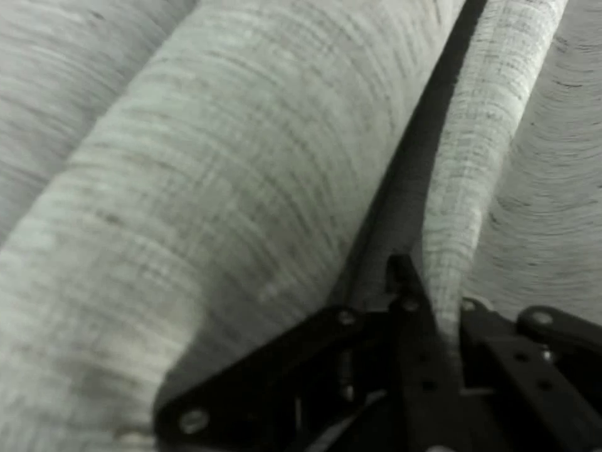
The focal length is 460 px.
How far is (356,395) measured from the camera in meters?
0.12

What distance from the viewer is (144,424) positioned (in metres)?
0.11

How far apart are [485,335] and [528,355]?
0.01 m

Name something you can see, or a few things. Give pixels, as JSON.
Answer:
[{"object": "curtain", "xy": [235, 182]}]

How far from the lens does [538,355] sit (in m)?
0.10

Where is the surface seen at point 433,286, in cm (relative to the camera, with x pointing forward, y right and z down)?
(12.6, 3.7, 1.7)

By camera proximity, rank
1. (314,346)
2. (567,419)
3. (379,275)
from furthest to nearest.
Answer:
(379,275) → (314,346) → (567,419)

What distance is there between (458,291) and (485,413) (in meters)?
0.04

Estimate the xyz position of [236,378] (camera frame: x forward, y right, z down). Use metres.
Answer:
(0.099, -0.014, 0.032)

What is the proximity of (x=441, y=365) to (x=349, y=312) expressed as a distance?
32 millimetres

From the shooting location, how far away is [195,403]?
0.301 feet

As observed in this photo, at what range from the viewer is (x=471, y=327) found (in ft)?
0.38

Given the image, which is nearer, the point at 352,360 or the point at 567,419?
the point at 567,419

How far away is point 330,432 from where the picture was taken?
11.3cm

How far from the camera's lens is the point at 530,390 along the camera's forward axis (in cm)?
8.5

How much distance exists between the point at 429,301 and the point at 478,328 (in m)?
0.02

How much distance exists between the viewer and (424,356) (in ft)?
0.32
